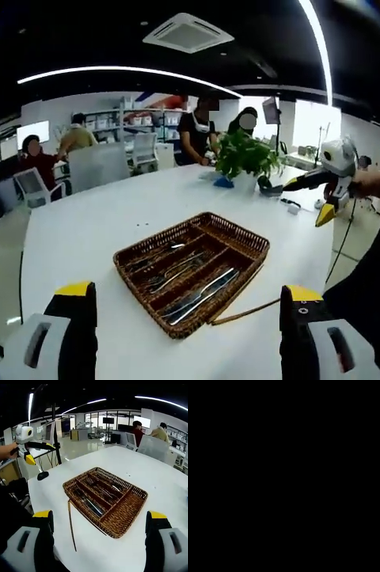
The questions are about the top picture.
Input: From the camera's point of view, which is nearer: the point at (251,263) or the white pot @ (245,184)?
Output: the point at (251,263)
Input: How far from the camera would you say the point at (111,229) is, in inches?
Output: 20.0 in
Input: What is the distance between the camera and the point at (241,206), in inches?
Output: 28.0 in
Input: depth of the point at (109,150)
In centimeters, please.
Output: 113.7 cm
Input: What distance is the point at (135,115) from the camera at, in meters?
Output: 4.149 m
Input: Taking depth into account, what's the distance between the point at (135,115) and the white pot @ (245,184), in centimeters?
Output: 427.3 cm
